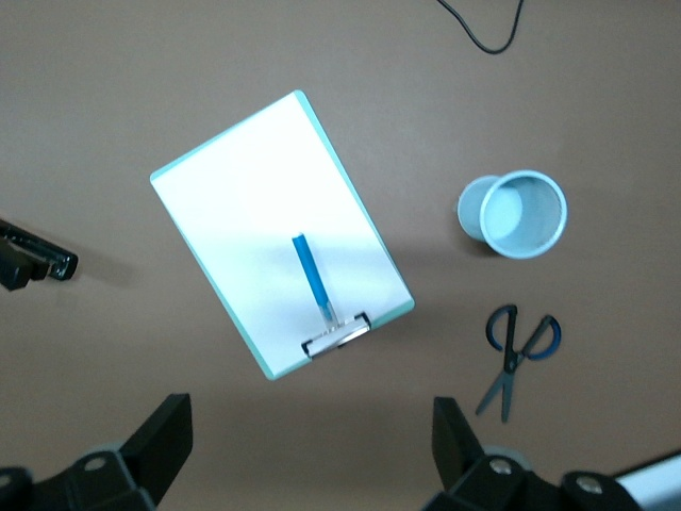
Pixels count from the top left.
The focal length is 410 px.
> Would you need to slide right to line up with the blue marker? Answer yes or no.
No
> What direction, left or right, puts the gripper in line with the cup?
Right
> Distance from the jaw tips to the blue marker along the approach axis?
13.9 inches
> How far ahead of the fingertips, along the approach axis, is the cup?
14.1 inches
